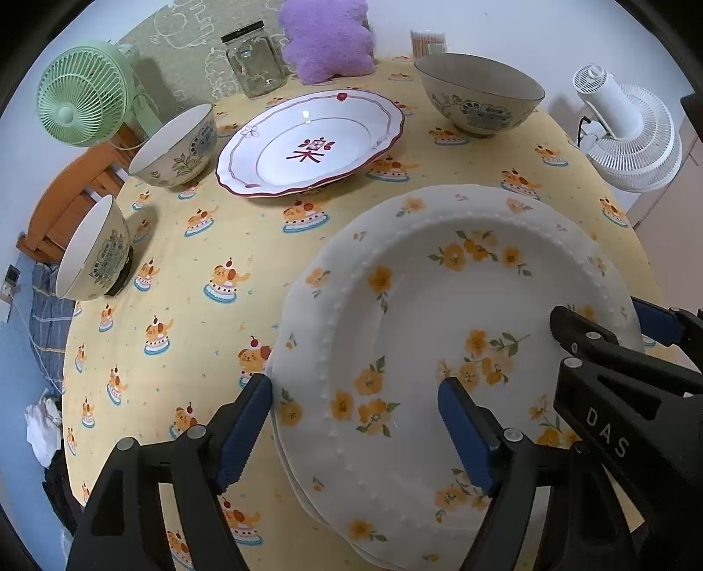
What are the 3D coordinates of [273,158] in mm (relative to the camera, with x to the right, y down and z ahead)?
(-80, -148, 232)

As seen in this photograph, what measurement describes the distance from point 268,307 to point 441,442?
136 mm

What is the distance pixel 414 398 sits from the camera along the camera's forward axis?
127 mm

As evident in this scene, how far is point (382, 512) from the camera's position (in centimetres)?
8.9

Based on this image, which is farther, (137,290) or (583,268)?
(137,290)

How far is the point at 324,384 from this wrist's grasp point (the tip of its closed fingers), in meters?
0.02

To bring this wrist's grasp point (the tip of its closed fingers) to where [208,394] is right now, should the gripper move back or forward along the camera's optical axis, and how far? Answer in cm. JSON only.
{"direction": "forward", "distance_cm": 3.1}

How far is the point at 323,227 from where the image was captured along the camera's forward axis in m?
0.19

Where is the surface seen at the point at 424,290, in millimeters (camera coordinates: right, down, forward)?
(38, -9, 142)

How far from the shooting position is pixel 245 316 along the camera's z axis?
0.583 feet

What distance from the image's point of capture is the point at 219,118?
322 millimetres

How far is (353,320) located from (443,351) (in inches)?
1.99

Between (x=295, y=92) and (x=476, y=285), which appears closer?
(x=476, y=285)

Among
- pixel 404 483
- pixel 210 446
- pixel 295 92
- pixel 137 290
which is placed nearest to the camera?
pixel 210 446

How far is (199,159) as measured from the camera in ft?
0.74

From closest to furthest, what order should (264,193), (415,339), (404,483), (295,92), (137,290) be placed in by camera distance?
(404,483) < (415,339) < (264,193) < (137,290) < (295,92)

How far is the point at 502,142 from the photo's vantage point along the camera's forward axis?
20.6 cm

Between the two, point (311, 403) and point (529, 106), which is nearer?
point (311, 403)

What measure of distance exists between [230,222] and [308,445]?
0.20m

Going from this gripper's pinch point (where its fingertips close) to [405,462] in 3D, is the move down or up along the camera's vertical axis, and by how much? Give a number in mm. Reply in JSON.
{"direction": "down", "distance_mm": 39}

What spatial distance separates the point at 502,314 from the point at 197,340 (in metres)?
0.21

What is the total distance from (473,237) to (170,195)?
1.117ft

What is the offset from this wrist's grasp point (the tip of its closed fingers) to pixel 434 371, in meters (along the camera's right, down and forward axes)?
(0.041, -0.001, 0.001)

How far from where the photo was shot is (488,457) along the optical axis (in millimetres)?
64

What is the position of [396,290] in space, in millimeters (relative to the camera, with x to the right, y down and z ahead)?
(22, -8, 139)

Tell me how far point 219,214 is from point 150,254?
96 millimetres

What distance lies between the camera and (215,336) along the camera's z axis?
17.7 centimetres
